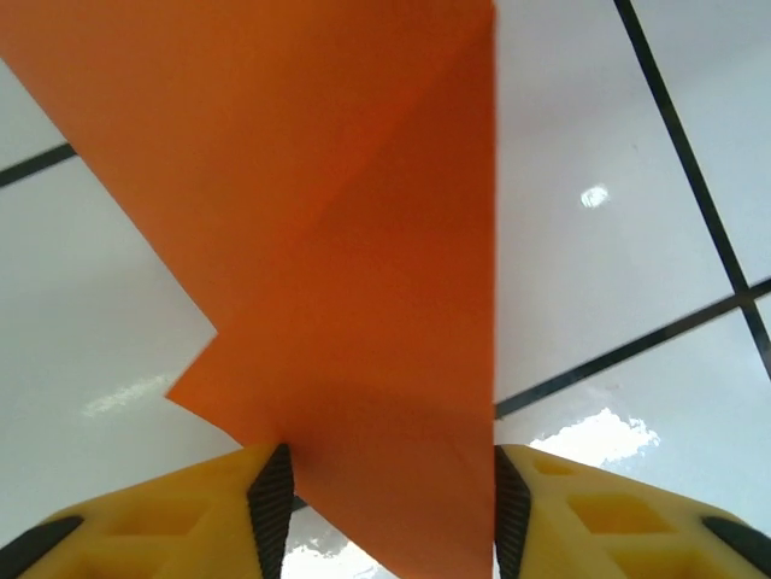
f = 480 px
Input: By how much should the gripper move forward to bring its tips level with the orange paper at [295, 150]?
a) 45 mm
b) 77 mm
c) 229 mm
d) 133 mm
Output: a) 45 mm
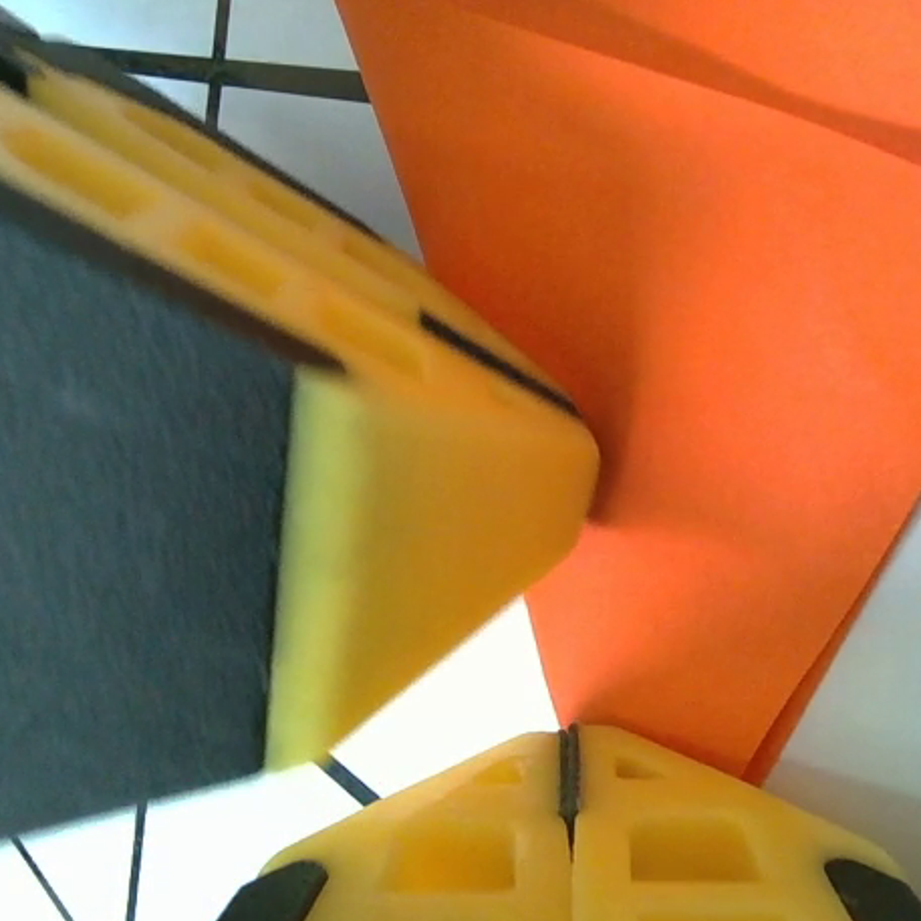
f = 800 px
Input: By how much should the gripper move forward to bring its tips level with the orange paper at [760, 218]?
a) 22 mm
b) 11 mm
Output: b) 11 mm
